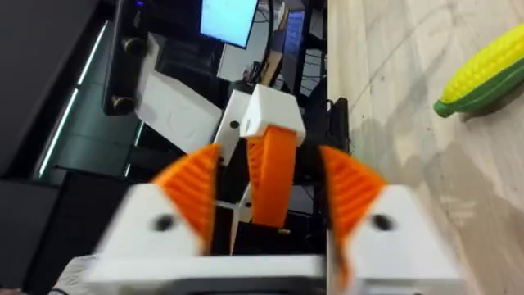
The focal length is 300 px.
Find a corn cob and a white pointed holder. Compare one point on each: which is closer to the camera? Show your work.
Corn cob: pixel (483, 74), depth ≈ 20.4 cm
White pointed holder: pixel (270, 115), depth ≈ 16.0 cm
Depths: 16.0 < 20.4
Answer: white pointed holder
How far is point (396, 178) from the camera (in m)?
0.315
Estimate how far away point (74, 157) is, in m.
3.736
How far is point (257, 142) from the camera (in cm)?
15.9
